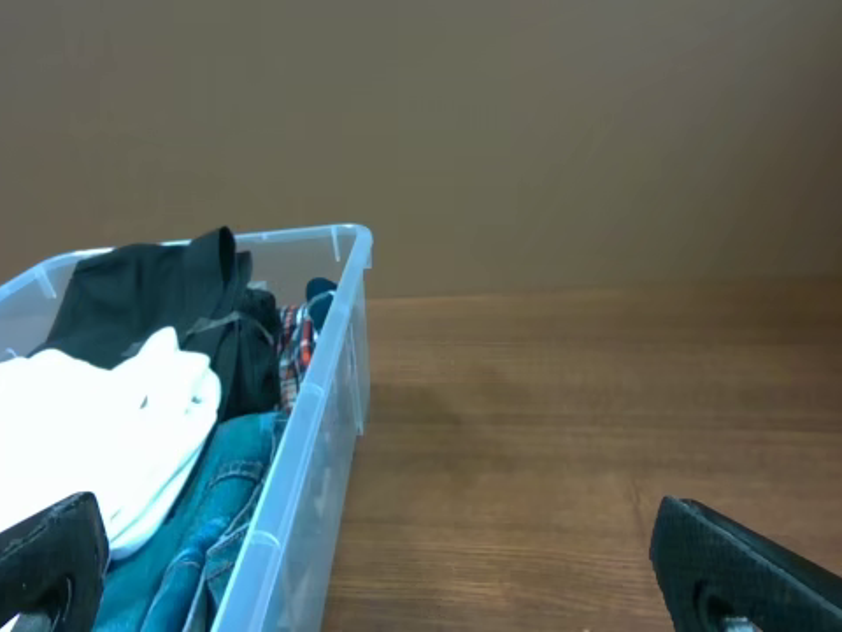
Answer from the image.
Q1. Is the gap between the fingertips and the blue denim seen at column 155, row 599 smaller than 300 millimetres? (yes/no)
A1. Yes.

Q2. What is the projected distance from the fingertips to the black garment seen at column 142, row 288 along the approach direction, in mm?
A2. 314 millimetres.

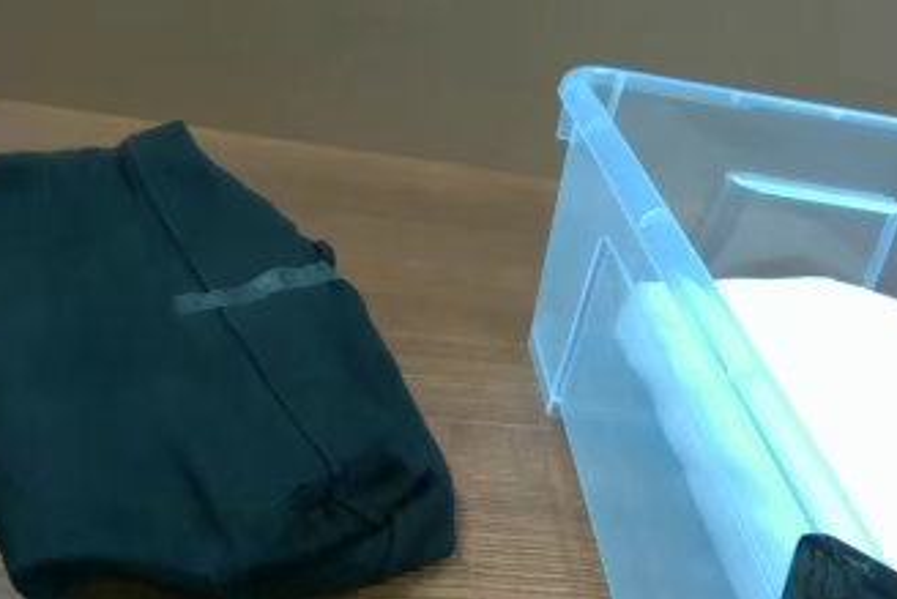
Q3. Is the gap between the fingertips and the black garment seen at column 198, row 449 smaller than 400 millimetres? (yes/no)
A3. Yes.

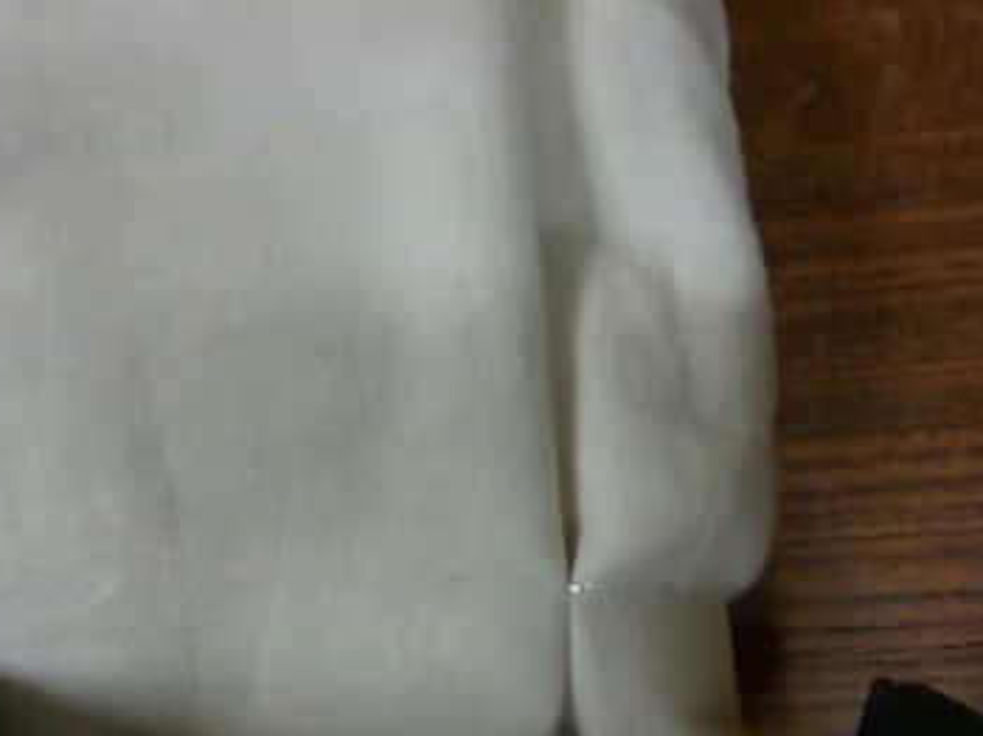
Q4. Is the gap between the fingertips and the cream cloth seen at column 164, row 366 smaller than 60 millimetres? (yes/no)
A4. Yes.

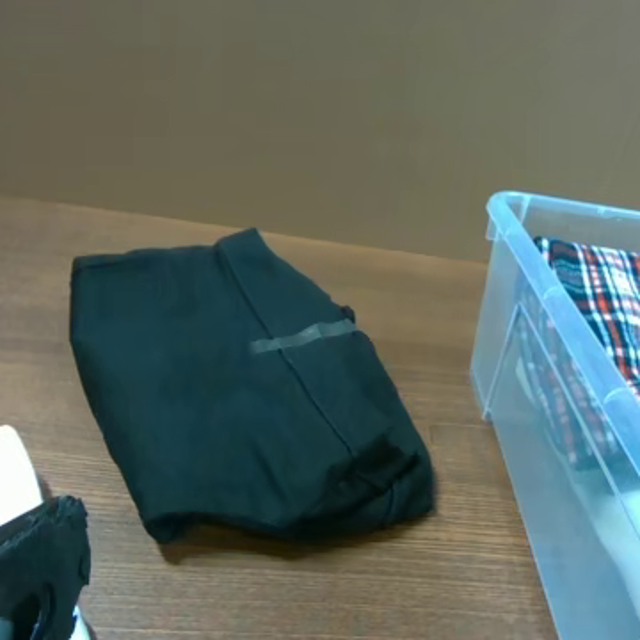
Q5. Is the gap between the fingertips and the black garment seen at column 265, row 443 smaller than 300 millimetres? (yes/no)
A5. Yes.

